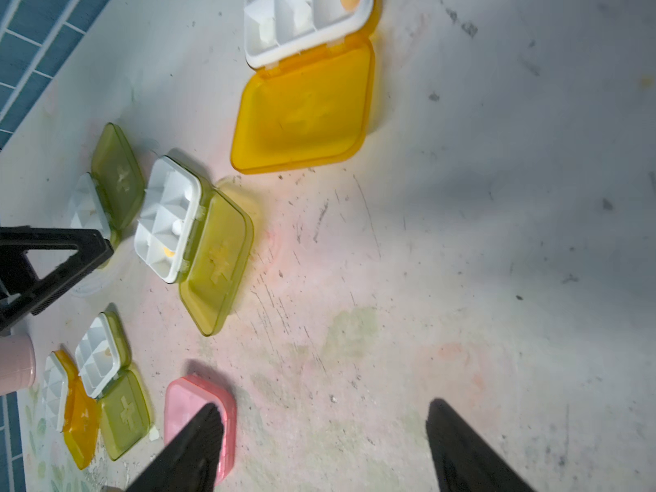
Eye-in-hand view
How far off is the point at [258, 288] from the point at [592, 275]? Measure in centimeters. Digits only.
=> 19.3
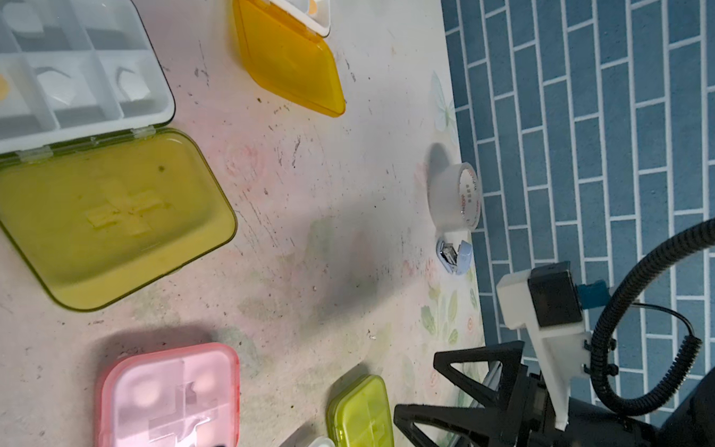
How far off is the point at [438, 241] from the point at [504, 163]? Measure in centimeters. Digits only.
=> 23.1
